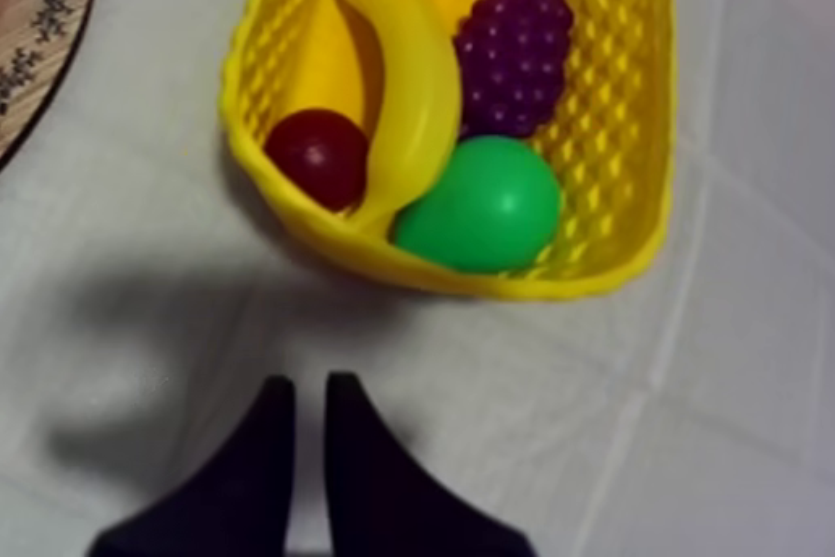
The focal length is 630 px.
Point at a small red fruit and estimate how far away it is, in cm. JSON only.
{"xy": [316, 156], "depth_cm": 24.1}
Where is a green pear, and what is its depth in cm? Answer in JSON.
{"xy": [489, 204], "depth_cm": 24.4}
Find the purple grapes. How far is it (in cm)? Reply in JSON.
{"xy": [515, 49], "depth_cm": 28.5}
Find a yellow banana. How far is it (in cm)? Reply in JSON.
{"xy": [408, 85], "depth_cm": 25.2}
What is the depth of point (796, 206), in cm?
37.7
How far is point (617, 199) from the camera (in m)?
0.26
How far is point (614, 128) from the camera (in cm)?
27.3
